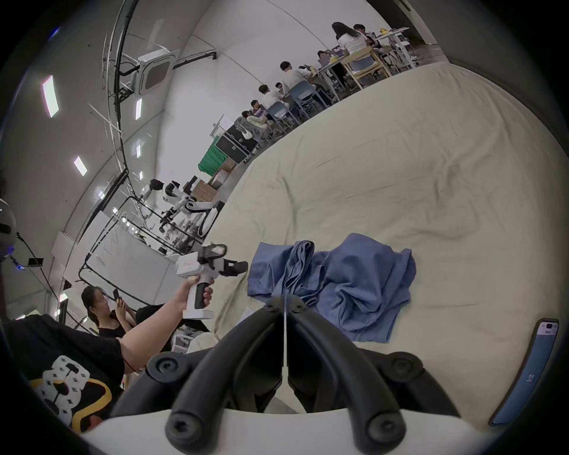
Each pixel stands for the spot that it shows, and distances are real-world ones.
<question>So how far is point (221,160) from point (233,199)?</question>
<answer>Approximately 8.03 m.</answer>
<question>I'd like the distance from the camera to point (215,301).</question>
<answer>Point (215,301) sits about 0.61 m away.</answer>
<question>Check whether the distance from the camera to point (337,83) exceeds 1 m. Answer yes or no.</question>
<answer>yes</answer>
